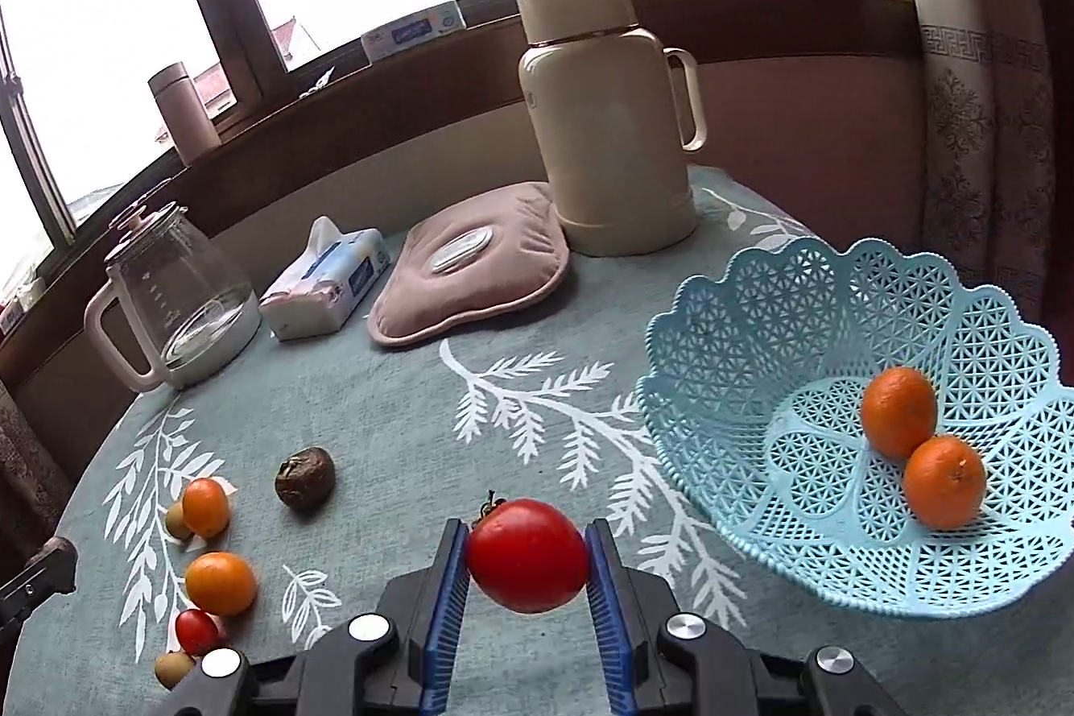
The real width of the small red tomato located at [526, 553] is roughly 2.6 cm.
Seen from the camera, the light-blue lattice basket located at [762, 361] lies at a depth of 23.8 cm.
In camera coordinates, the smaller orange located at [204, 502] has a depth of 27.4 cm.
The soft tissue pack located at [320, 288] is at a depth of 42.2 cm.
